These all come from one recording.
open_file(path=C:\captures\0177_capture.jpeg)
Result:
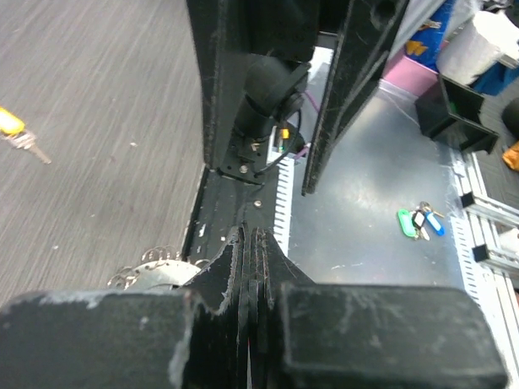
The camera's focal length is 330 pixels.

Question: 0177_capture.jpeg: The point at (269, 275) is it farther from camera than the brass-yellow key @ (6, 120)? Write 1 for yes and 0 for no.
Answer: 0

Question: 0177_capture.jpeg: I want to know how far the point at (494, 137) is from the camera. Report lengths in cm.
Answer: Its depth is about 68.1 centimeters.

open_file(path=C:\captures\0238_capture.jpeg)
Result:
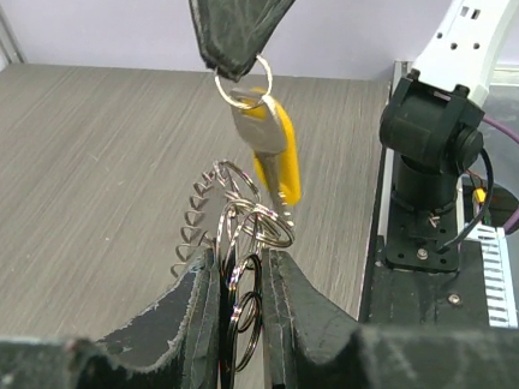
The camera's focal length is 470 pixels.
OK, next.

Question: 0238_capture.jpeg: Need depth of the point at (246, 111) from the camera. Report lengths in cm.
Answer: Depth: 13.5 centimeters.

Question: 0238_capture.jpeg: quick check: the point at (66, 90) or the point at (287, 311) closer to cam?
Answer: It looks like the point at (287, 311) is nearer.

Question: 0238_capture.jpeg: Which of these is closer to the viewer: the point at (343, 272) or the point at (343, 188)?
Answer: The point at (343, 272) is closest.

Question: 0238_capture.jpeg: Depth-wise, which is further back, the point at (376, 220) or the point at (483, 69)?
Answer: The farther one is the point at (376, 220).

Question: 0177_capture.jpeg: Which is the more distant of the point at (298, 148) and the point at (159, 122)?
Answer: My answer is the point at (298, 148).

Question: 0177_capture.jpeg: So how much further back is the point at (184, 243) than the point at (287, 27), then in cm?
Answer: 23.1 centimeters behind.

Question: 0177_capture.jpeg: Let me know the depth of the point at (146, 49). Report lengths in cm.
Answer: Roughly 51.6 centimeters.

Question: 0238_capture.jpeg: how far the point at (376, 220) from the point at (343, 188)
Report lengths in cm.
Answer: roughly 6.1 centimeters

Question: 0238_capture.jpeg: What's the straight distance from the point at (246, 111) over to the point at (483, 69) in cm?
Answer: Approximately 34.1 centimeters.

